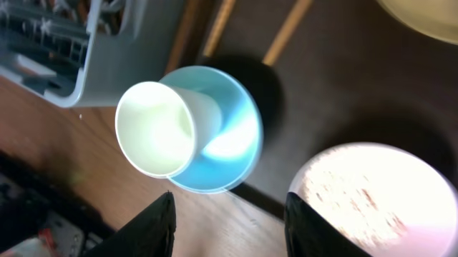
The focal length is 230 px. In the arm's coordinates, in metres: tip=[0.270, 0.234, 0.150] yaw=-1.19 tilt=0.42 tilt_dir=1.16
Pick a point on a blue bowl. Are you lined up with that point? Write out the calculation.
Blue bowl: pixel (220, 168)
Going straight down, the gripper lands at: (272, 141)
Offset right in the picture ≈ -0.054 m
Offset up in the picture ≈ -0.030 m
Picture right, in the arm's axes = (cos(yaw), sin(yaw)) = (cos(-1.19), sin(-1.19)) = (0.372, -0.928)
Picture up, in the arm's axes = (-sin(yaw), cos(yaw)) = (0.928, 0.372)
Move = offset right × picture right + offset up × picture up = -0.054 × (0.372, -0.928) + (-0.030) × (0.928, 0.372) = (-0.048, 0.039) m
Target = tip + move = (0.270, 0.234) + (-0.048, 0.039) = (0.222, 0.273) m
Distance to move = √((-0.048)² + 0.039²) = 0.062 m
Lined up (within 0.02 m)? 0.062 ≥ 0.02, so no
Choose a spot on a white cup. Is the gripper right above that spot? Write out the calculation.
White cup: pixel (153, 136)
Going straight down, the gripper lands at: (272, 141)
Offset right in the picture ≈ -0.097 m
Offset up in the picture ≈ 0.011 m
Picture right, in the arm's axes = (cos(yaw), sin(yaw)) = (cos(-1.19), sin(-1.19)) = (0.372, -0.928)
Picture up, in the arm's axes = (-sin(yaw), cos(yaw)) = (0.928, 0.372)
Move = offset right × picture right + offset up × picture up = -0.097 × (0.372, -0.928) + 0.011 × (0.928, 0.372) = (-0.026, 0.094) m
Target = tip + move = (0.270, 0.234) + (-0.026, 0.094) = (0.244, 0.328) m
Distance to move = √((-0.026)² + 0.094²) = 0.098 m
Lined up (within 0.02 m)? 0.098 ≥ 0.02, so no
